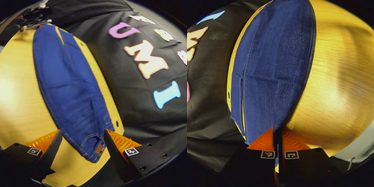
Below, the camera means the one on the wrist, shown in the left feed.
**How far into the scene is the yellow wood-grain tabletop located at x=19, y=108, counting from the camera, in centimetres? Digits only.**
11.9

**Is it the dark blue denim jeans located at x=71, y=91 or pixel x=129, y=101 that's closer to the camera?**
dark blue denim jeans located at x=71, y=91

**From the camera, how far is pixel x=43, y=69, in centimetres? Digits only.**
20.6

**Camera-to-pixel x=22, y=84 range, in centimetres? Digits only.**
14.3

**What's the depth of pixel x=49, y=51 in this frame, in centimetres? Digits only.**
24.8

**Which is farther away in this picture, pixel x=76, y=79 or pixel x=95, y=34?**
pixel x=95, y=34

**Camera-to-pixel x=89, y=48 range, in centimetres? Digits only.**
76.4

